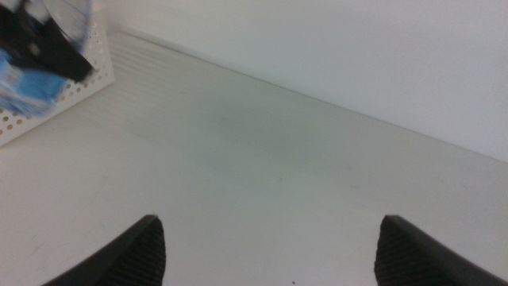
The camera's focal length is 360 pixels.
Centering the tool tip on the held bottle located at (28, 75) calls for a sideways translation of 20.9 cm to the left.
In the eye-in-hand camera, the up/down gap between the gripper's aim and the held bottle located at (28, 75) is 1.5 cm up.
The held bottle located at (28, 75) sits 32.3 cm from the camera.
